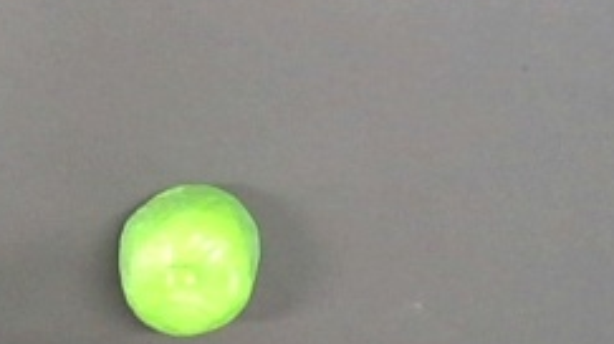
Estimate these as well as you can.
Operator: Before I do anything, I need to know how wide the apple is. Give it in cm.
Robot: 7.1
